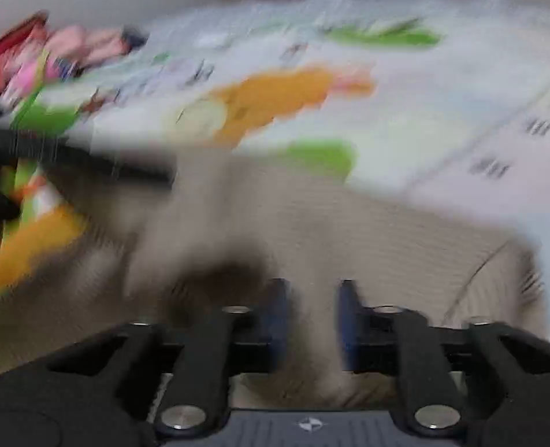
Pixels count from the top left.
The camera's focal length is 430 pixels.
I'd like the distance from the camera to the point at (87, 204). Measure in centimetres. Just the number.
21.0
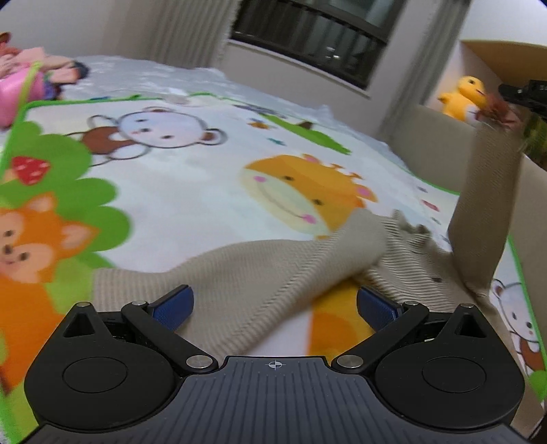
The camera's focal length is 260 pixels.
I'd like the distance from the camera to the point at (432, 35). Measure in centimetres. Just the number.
134.0
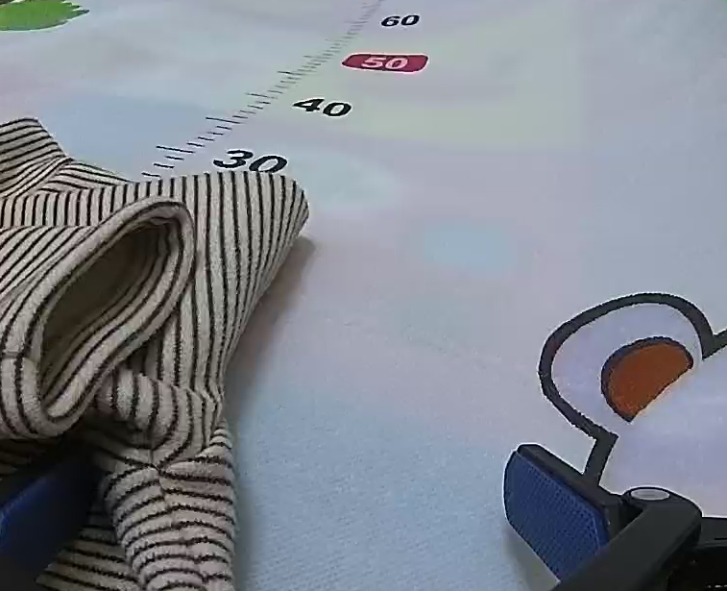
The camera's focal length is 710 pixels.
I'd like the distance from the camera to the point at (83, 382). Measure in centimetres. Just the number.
11.8
